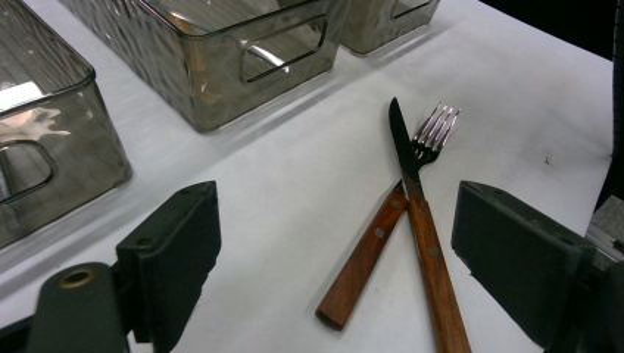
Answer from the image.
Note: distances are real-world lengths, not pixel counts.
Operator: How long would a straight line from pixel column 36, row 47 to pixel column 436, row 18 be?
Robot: 16.2 inches
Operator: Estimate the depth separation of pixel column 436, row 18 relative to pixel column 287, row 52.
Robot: 4.1 inches
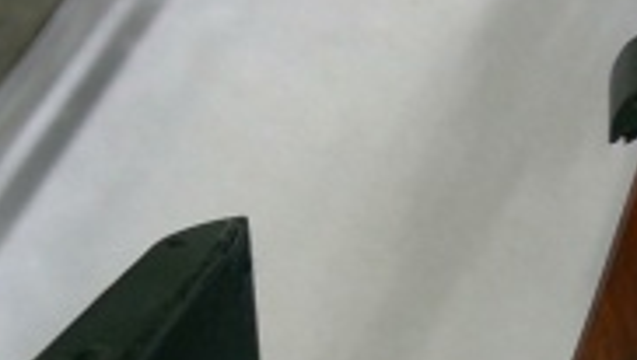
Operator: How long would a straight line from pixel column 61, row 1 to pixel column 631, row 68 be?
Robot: 6.5 inches
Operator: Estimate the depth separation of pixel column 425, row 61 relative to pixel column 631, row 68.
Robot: 2.9 inches
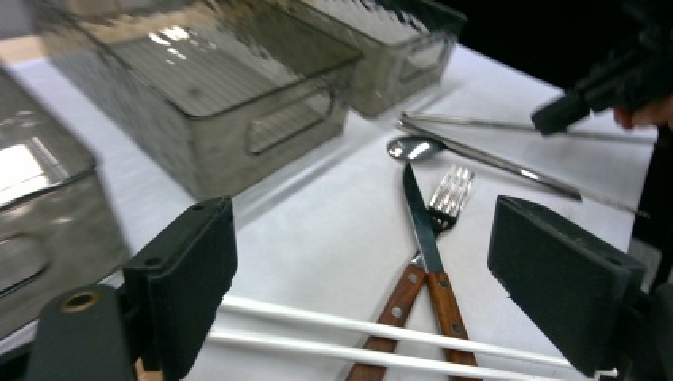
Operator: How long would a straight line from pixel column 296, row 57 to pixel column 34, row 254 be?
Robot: 9.8 inches
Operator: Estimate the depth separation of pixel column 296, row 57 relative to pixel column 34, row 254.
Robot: 6.8 inches
